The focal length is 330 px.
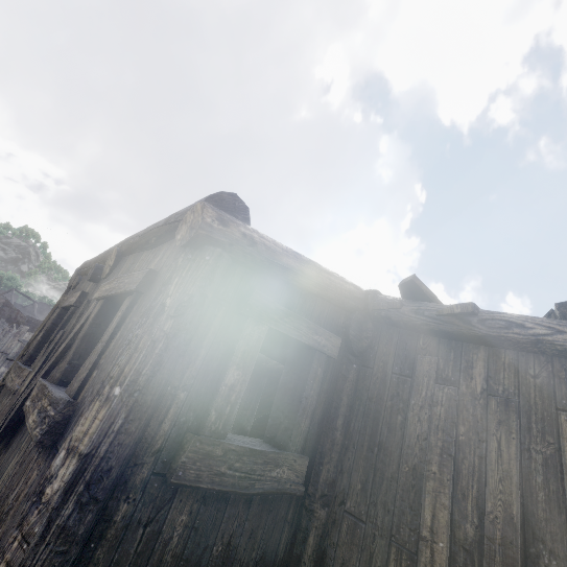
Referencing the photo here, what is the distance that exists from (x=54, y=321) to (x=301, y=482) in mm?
4457

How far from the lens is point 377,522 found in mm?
2823

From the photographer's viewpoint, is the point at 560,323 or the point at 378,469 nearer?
the point at 560,323

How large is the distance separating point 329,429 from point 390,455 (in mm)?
658

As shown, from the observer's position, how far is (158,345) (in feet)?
7.62

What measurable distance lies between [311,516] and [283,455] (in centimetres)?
73

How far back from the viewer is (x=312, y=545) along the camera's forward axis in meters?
3.00

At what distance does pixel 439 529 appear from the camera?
2.48m

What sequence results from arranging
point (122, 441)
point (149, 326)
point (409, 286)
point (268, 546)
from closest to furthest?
point (122, 441)
point (149, 326)
point (268, 546)
point (409, 286)

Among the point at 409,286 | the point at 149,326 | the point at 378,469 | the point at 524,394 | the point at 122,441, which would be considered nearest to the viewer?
the point at 122,441

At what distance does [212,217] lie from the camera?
8.88 ft

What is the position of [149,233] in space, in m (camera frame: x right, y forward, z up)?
(-1.46, 3.70, 0.55)

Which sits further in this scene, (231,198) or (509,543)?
(231,198)

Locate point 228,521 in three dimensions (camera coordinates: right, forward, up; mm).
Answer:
(-419, 2571, -1817)

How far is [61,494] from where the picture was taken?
1.90m

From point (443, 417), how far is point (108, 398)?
2.67 metres

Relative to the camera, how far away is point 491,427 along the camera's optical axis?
2.63 metres

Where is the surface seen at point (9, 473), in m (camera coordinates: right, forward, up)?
(-2.18, 2.74, -1.52)

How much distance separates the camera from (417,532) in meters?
2.59

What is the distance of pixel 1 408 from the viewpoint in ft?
14.6

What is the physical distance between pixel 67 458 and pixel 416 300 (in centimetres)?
355

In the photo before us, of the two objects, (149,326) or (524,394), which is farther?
(524,394)

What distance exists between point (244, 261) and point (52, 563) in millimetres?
2202
